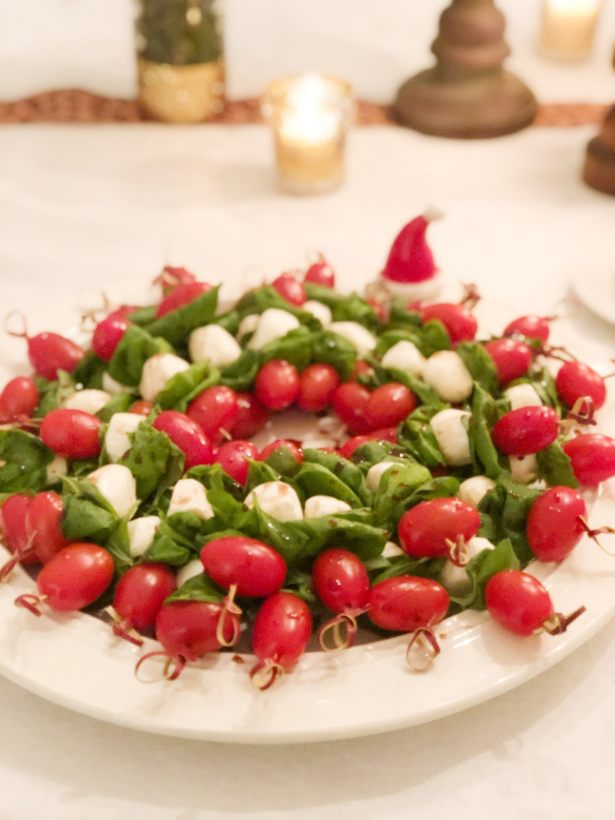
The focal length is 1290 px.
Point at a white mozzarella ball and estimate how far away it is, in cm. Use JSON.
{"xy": [276, 500], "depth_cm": 44.6}
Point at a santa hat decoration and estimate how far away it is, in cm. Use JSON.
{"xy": [413, 261], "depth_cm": 61.6}
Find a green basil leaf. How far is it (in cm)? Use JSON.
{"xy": [508, 515], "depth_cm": 46.2}
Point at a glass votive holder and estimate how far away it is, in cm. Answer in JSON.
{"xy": [308, 130], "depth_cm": 76.8}
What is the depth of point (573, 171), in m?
0.831
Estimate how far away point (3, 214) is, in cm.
77.6
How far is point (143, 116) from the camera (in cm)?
90.9
